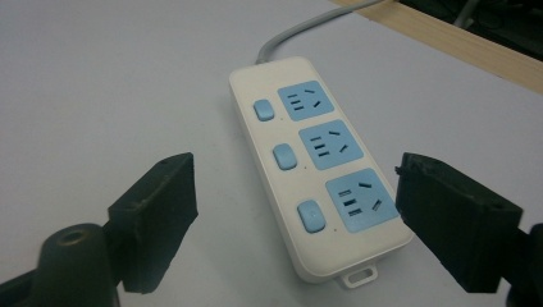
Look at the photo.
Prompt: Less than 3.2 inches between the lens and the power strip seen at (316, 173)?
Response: nope

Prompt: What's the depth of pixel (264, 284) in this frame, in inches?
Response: roughly 6.5 inches

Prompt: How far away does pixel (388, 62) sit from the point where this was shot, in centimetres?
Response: roughly 28.0 centimetres

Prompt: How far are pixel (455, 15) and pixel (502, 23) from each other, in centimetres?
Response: roughly 26.6 centimetres

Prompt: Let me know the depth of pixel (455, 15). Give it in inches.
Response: roughly 61.0 inches

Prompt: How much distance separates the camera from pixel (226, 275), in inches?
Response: roughly 6.6 inches

